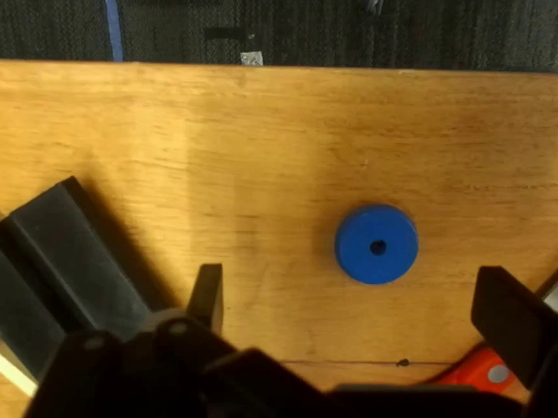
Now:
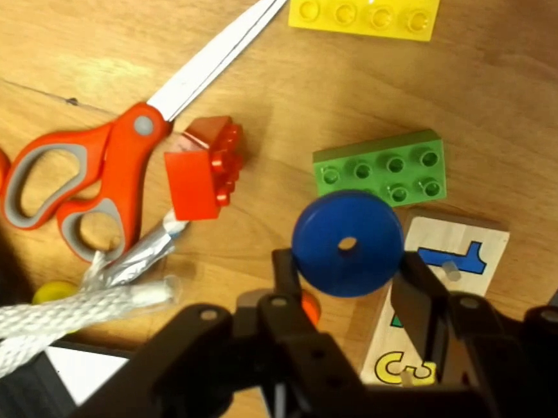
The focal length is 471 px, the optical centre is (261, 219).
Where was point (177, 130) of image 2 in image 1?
hidden
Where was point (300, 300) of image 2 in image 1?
on the gripper
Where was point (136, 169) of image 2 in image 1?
hidden
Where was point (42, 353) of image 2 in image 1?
out of view
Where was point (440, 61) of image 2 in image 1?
out of view
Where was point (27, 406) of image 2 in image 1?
out of view
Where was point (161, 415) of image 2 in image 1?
on the gripper
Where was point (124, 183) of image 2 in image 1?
out of view
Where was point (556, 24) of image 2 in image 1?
out of view
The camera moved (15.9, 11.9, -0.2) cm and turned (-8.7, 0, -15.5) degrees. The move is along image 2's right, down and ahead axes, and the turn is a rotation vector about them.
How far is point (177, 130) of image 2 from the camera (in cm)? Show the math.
Same point in image 1: hidden, so can't triangulate
Depth ≈ 25.9 cm
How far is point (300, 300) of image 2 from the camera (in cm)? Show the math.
Same point in image 1: it moves with the camera, so can't triangulate
Depth ≈ 13.5 cm
